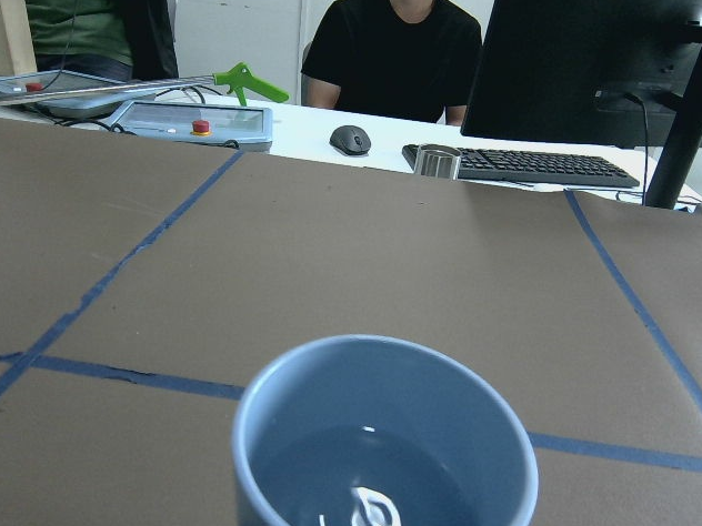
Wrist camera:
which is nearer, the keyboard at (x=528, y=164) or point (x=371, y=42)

keyboard at (x=528, y=164)

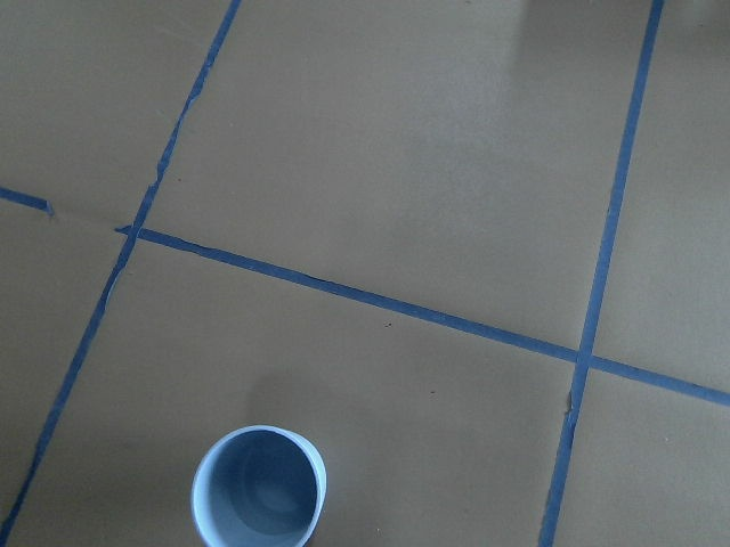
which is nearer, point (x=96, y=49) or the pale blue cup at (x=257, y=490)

pale blue cup at (x=257, y=490)

